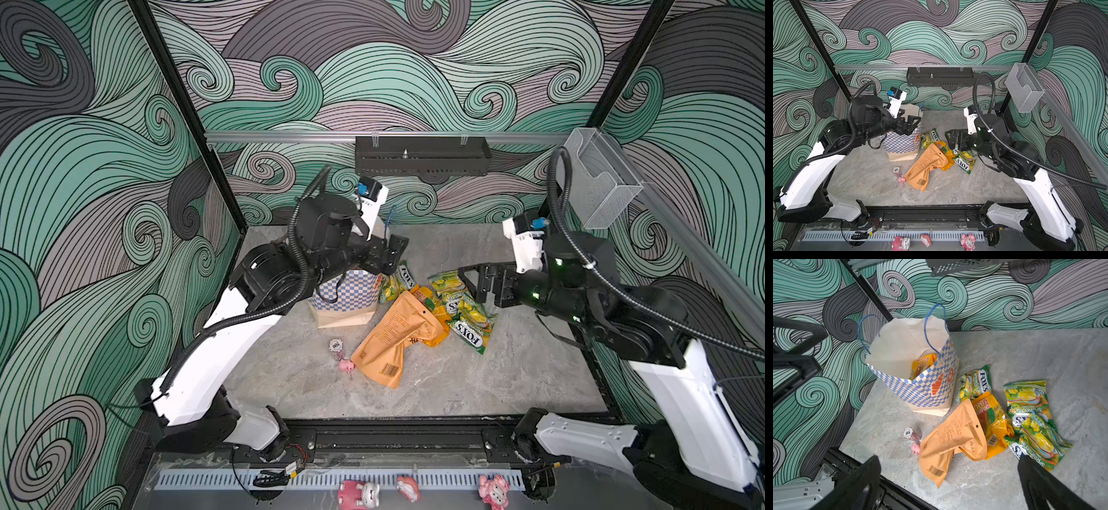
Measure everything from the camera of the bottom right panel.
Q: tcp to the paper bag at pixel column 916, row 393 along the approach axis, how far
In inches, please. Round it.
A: 12
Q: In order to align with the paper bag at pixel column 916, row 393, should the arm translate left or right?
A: left
